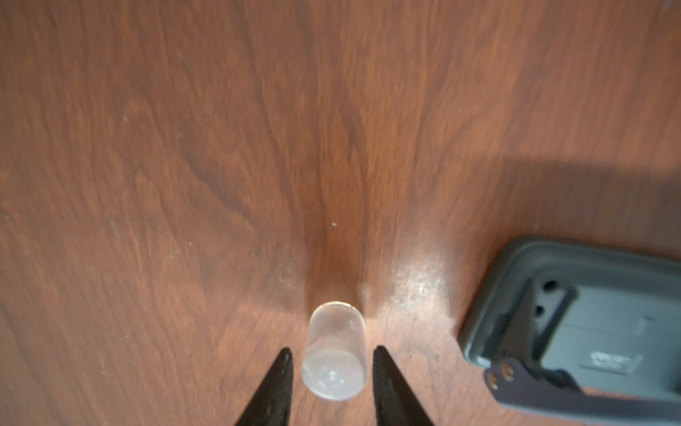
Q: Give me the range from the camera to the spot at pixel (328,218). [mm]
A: The z-distance from the camera to the spot at pixel (328,218) is 98 millimeters.
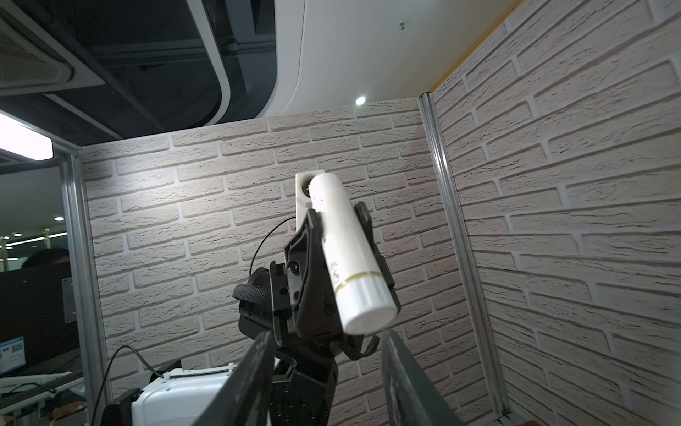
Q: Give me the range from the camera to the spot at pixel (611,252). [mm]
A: The z-distance from the camera to the spot at pixel (611,252) is 457 millimeters.
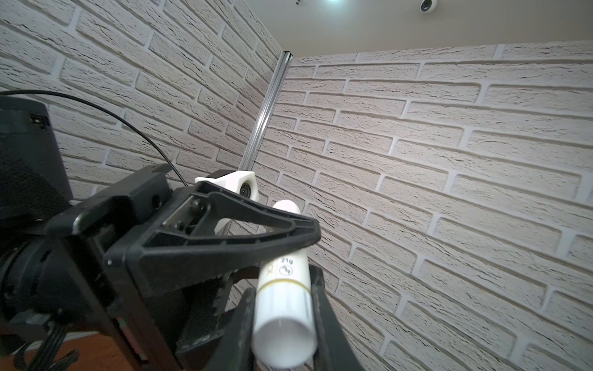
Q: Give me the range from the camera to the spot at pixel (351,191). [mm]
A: The z-distance from the camera to the spot at pixel (351,191) is 588 millimeters.
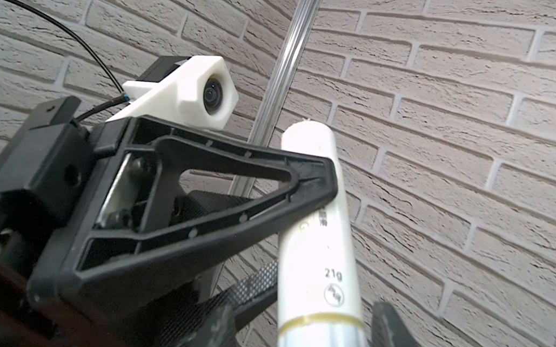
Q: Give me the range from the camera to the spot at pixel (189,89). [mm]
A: The z-distance from the camera to the spot at pixel (189,89) is 195 millimeters.
